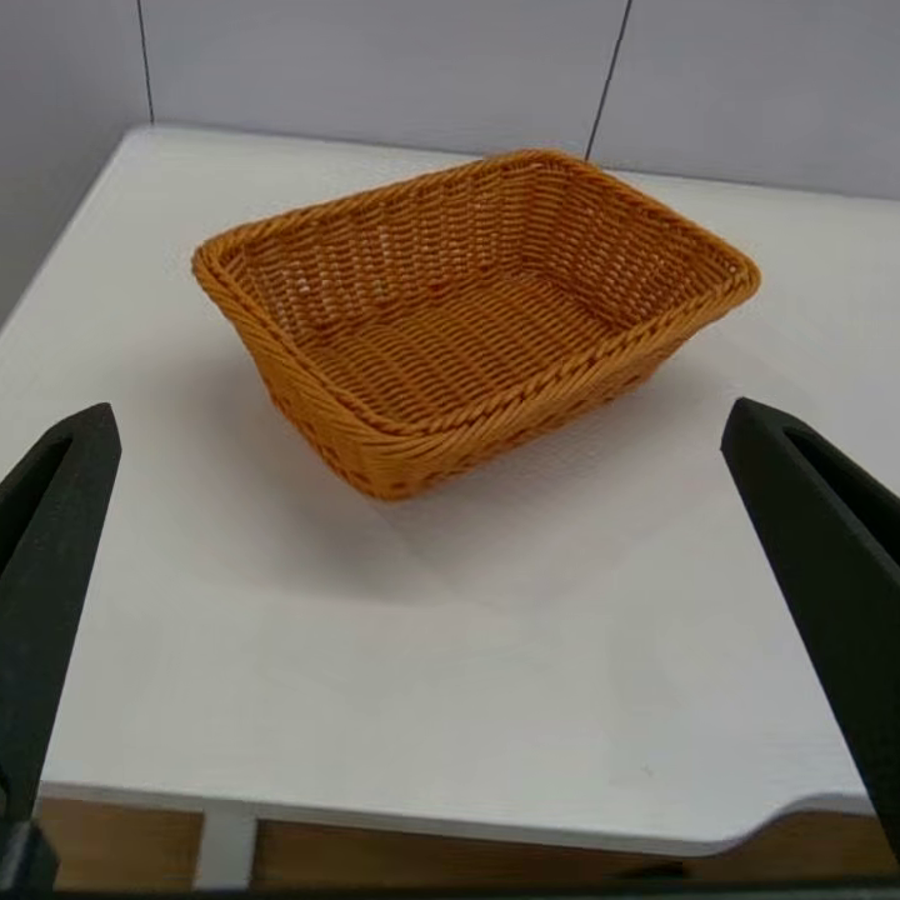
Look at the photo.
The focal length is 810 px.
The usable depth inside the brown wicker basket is 8.4cm.
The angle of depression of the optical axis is 44°.
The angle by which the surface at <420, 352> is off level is 2°.
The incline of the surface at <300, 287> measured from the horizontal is 76°.
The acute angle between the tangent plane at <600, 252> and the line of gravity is 11°.
